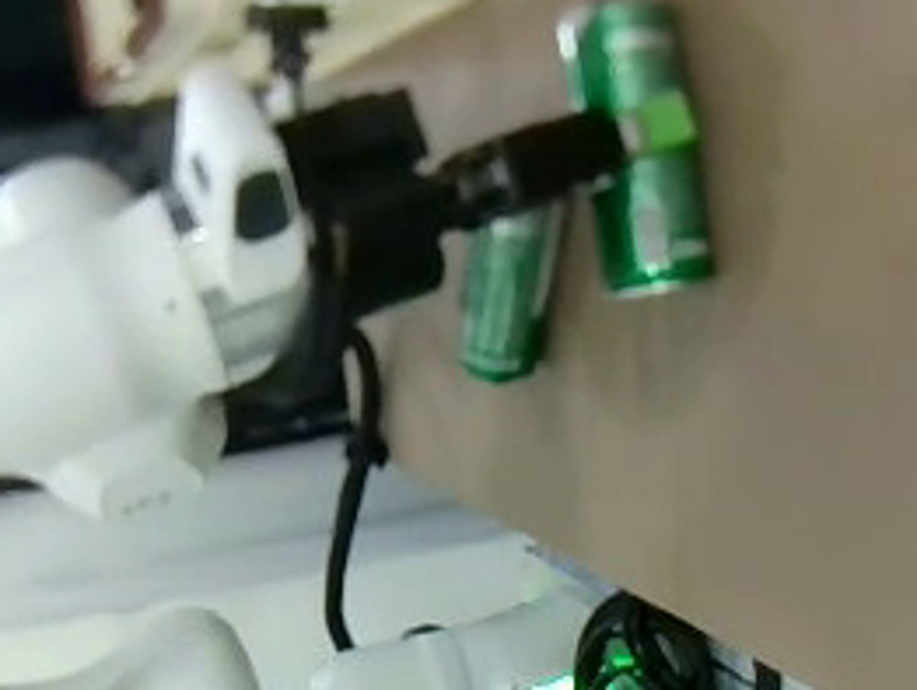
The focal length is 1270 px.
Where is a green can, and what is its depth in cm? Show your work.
Pixel: (624, 43)
Opposite edges: (613, 2), (665, 288)
Span in pixels = sqrt((665 - 613)^2 + (288 - 2)^2) = 291 px
Real span: about 12.8 cm
Depth = focal length * real span / span in pixels = 1270 * 12.8 / 291 = 55.9 cm
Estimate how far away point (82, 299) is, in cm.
49.7
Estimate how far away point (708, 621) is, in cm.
61.9
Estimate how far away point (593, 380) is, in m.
0.695
